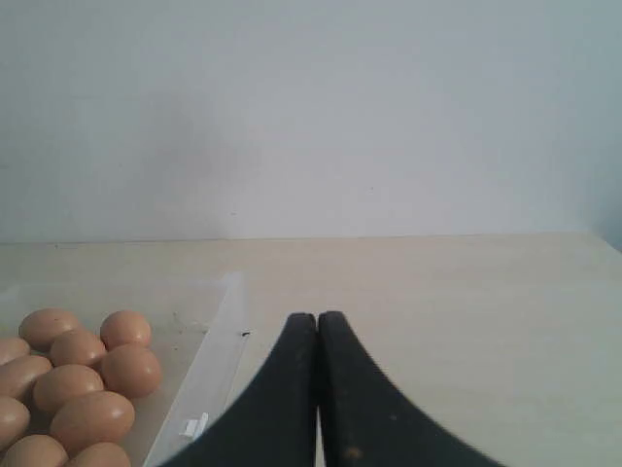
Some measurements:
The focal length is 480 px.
Input: The brown eggs located at (x=83, y=383) — how far ahead of the fingertips along the approach axis? A rough figure will do.
Output: 9 in.
Input: Compute the x-y correction (gripper frame, no approach) needed to point the gripper at the brown eggs located at (x=83, y=383). A rough figure will do.
Output: Left: 7 in, then down: 7 in.
